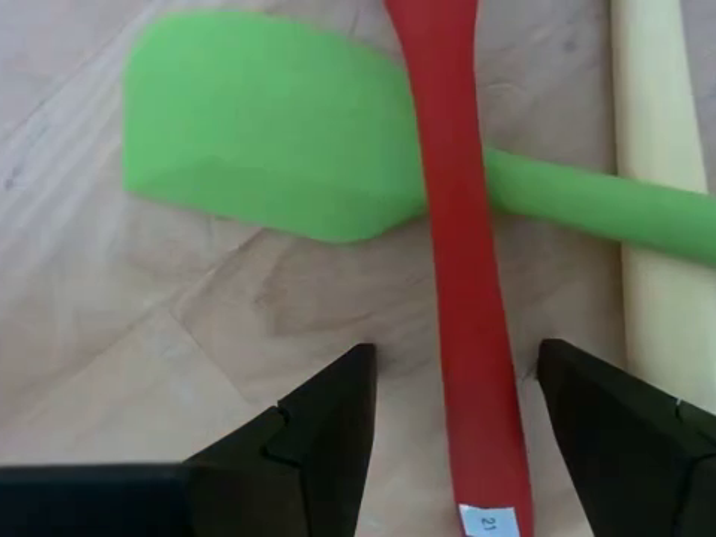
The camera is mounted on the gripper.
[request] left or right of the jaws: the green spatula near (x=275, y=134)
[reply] Left
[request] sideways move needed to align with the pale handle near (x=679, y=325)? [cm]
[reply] 3.7cm to the right
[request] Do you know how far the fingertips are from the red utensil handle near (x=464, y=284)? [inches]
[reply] 1.1in
